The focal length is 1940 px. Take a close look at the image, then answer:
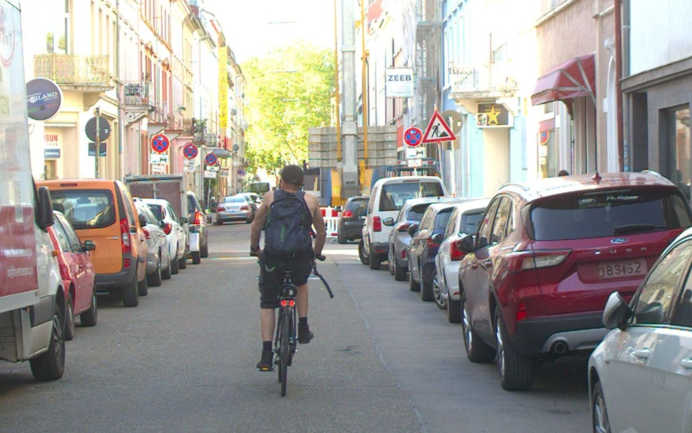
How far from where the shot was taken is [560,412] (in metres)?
14.0

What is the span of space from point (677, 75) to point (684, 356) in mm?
20751

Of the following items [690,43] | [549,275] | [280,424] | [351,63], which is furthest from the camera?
[351,63]

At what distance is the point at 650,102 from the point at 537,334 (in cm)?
1722

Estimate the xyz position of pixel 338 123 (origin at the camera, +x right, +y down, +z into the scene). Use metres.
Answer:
(-0.28, -3.31, 69.89)

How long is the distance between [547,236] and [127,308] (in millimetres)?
12209

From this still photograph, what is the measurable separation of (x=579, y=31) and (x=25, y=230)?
27.2m

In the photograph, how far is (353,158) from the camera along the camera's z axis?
229 ft

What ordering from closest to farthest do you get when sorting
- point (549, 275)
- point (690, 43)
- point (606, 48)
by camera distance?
1. point (549, 275)
2. point (690, 43)
3. point (606, 48)

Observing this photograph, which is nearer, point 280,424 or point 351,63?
point 280,424

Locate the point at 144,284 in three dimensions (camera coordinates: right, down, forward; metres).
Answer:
(-2.78, 0.94, 26.73)

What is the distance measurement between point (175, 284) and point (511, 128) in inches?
1163

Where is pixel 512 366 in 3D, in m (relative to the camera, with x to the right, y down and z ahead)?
(1.31, 1.17, 15.24)

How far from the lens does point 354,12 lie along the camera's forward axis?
68480 millimetres

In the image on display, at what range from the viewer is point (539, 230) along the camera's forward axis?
15289 millimetres

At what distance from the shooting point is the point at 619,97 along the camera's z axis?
114ft

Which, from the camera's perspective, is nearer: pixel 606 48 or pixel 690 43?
pixel 690 43

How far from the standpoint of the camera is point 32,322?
15323 millimetres

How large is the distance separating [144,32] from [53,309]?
5947 centimetres

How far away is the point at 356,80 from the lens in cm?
6902

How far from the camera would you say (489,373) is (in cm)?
1700

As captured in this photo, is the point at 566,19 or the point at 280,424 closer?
the point at 280,424

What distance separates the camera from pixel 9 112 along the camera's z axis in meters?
13.6
